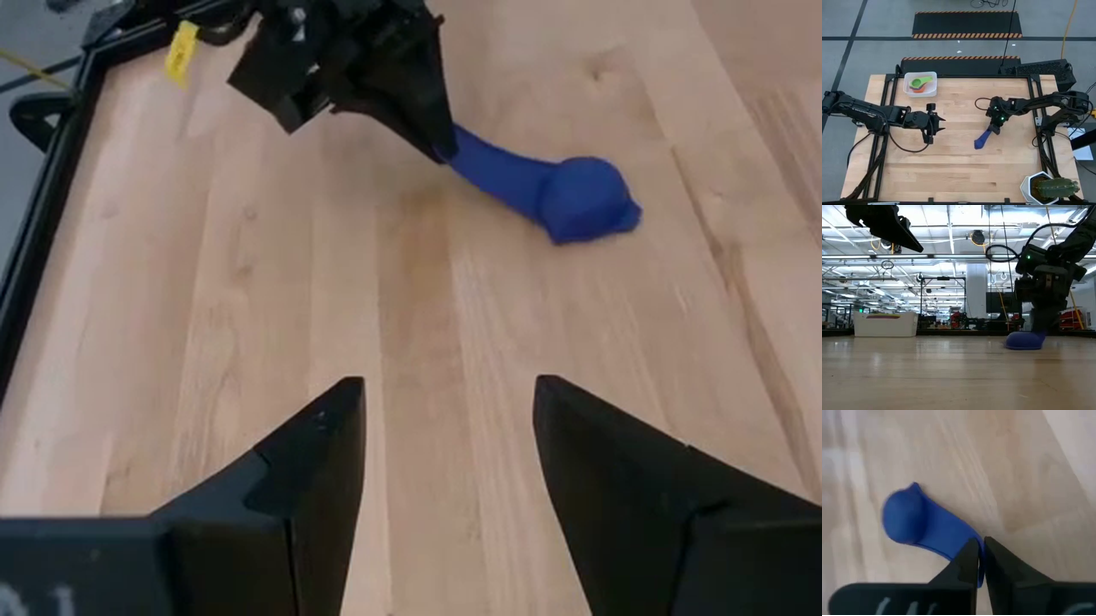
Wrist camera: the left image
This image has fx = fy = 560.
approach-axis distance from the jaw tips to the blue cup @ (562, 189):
219 millimeters
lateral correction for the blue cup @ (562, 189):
right
